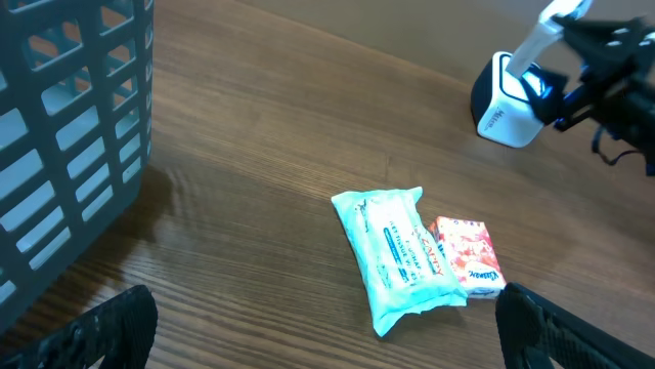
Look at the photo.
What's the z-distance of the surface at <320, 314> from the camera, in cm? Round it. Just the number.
26
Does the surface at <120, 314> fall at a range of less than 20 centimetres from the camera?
yes
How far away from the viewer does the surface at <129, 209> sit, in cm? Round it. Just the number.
27
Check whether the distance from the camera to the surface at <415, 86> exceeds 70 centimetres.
no
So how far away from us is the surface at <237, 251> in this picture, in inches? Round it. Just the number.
11
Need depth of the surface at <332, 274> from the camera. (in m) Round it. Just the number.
0.29
